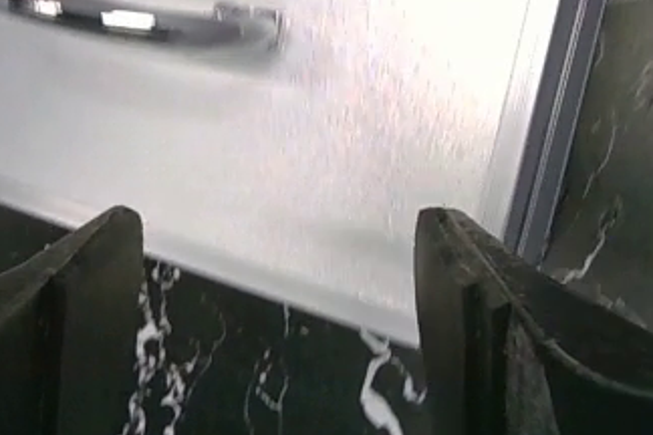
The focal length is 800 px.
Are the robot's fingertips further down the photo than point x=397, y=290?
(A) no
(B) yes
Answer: (A) no
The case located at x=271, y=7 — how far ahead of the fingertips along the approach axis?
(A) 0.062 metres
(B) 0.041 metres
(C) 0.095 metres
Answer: (C) 0.095 metres
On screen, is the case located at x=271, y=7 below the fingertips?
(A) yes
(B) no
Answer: (B) no
